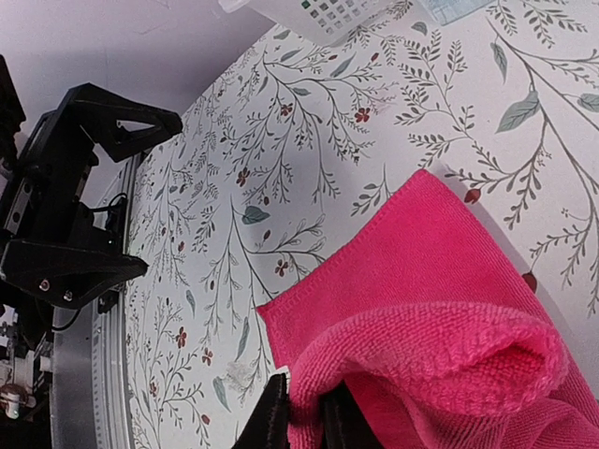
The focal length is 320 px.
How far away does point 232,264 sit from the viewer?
260 mm

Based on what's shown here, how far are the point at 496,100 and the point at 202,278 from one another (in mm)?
273

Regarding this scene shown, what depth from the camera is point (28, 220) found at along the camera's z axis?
5.61 inches

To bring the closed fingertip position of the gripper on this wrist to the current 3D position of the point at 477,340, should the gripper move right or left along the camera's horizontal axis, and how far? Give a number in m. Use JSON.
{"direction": "right", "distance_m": 0.052}

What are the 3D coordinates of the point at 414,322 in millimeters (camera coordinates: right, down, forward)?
(33, 29, 85)

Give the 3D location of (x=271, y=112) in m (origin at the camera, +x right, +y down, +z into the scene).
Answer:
(-0.029, -0.109, 0.305)

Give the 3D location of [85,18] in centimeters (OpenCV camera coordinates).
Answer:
(-33.2, -31.5, 34.4)

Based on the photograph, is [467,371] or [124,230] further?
[124,230]

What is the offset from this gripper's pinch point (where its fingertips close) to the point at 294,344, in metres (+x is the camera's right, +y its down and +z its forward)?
(-0.005, 0.023, 0.093)

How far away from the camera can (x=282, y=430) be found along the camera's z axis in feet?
0.202

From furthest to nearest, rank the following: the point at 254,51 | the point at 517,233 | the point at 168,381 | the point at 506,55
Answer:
the point at 254,51
the point at 168,381
the point at 506,55
the point at 517,233

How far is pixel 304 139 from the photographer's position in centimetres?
25.8

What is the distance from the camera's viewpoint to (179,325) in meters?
0.280

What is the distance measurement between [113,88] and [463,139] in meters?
0.543

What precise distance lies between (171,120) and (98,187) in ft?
1.888

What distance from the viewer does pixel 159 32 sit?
0.404 metres

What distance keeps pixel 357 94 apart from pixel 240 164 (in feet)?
0.432

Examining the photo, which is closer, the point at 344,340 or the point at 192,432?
the point at 344,340

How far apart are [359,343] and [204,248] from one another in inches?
9.37

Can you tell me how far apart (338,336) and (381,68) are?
22.2cm

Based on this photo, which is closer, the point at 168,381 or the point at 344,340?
the point at 344,340

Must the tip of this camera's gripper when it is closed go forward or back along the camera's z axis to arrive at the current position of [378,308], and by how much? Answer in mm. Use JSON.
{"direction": "forward", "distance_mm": 71}

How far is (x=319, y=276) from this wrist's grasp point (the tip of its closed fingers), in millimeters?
103

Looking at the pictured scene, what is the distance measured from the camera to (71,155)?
17.3 centimetres

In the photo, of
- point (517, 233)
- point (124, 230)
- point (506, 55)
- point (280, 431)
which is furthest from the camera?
point (124, 230)

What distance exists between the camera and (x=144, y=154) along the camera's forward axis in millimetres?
560

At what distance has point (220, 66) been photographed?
480mm
